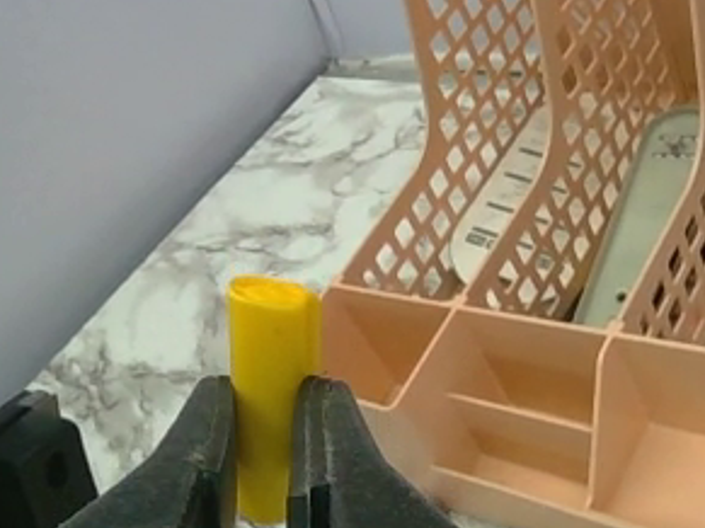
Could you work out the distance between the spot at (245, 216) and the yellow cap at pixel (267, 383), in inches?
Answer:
Approx. 25.2 in
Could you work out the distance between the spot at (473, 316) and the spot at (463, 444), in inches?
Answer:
Approx. 2.7 in
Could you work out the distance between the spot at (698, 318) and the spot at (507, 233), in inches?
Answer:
Approx. 4.0 in
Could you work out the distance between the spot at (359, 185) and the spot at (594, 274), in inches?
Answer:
Approx. 10.7 in
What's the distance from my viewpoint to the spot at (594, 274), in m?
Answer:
Approx. 0.490 m
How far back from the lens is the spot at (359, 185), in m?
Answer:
Approx. 0.726 m
